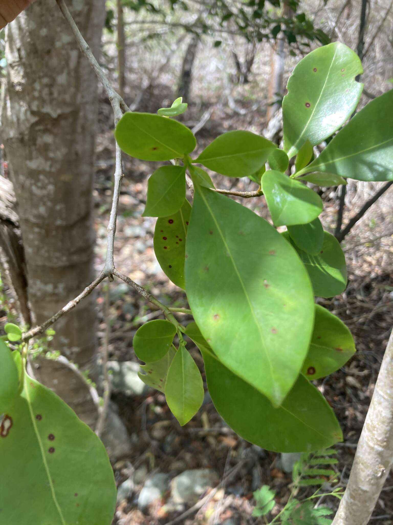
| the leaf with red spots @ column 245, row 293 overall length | 9.0 cm |
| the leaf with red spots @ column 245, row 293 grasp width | 4.9 cm |
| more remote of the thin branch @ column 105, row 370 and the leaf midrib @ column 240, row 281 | the thin branch |
